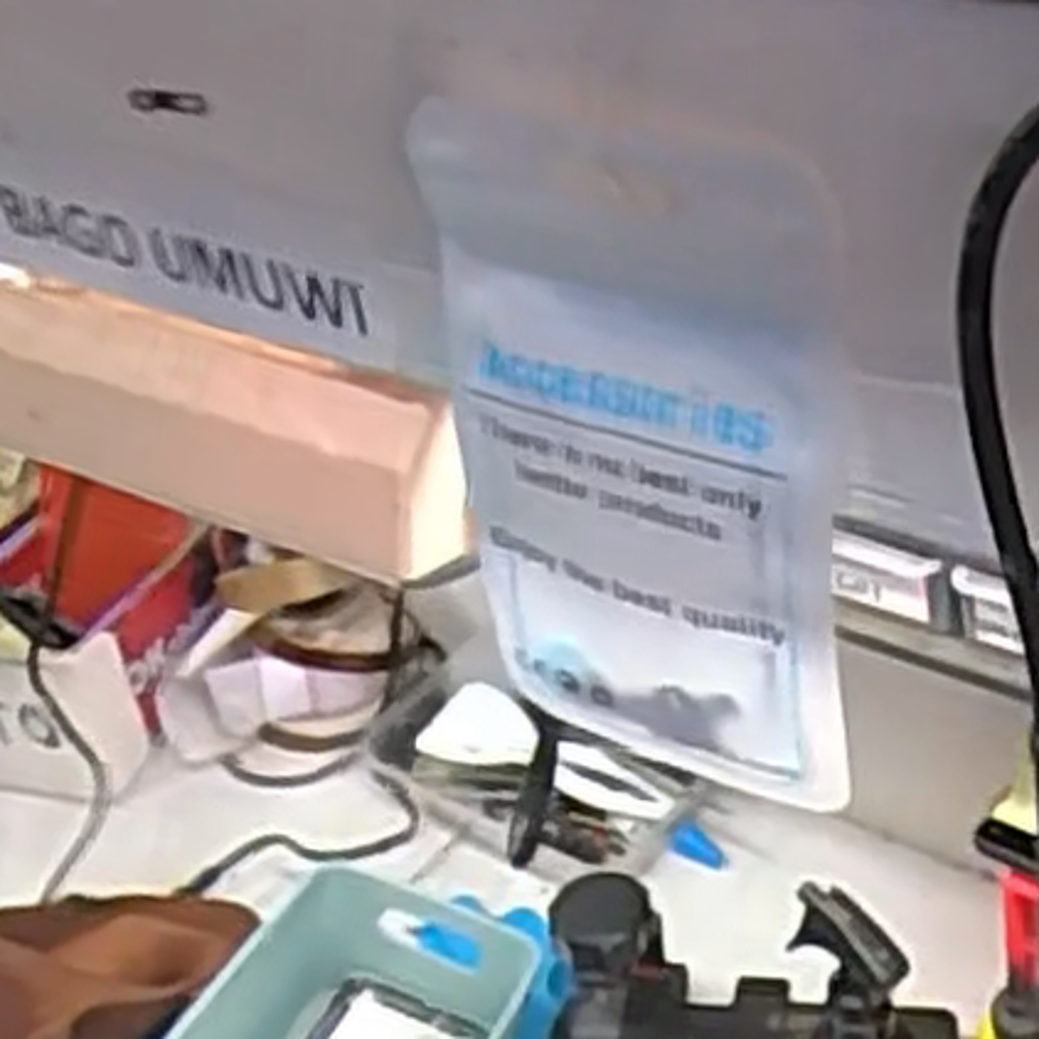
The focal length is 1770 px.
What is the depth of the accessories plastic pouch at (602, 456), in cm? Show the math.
Edges: (633, 132), (651, 762)
Actual size ~ 11.1 cm
Size in pixels = sqrt((651 - 633)**2 + (762 - 132)**2) = 630 px
Depth = focal length * actual size / size in pixels = 1770 * 11.1 / 630 = 31.2 cm
